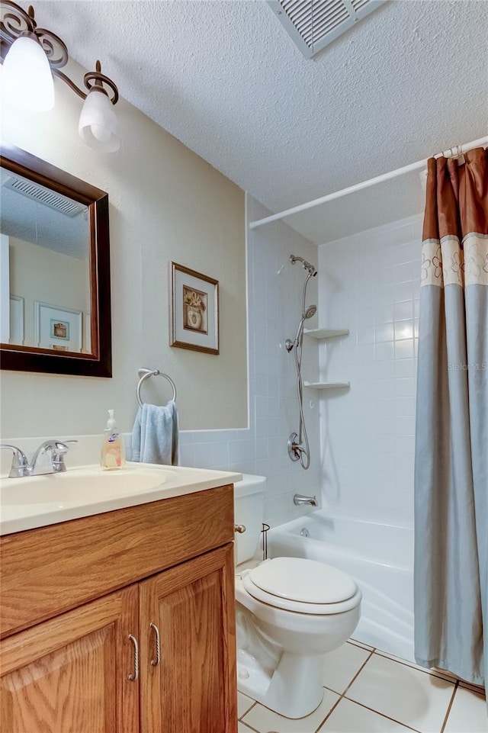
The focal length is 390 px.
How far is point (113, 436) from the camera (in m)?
1.218
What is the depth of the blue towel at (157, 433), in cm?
140.6
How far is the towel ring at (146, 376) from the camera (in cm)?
148.1
